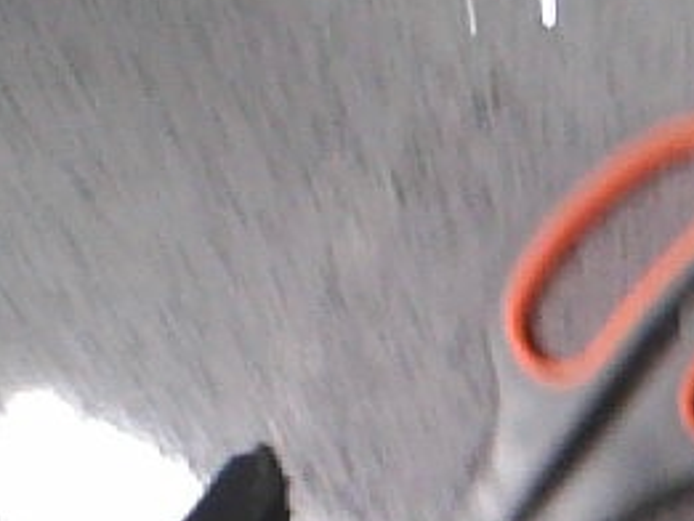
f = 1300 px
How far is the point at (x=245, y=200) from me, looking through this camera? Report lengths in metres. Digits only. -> 0.285
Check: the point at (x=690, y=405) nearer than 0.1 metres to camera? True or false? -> False
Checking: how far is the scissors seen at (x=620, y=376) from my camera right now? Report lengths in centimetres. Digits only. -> 25.6
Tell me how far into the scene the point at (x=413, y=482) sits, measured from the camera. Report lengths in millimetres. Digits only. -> 261
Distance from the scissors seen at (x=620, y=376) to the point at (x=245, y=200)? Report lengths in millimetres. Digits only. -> 89
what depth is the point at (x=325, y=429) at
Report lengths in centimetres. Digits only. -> 26.8
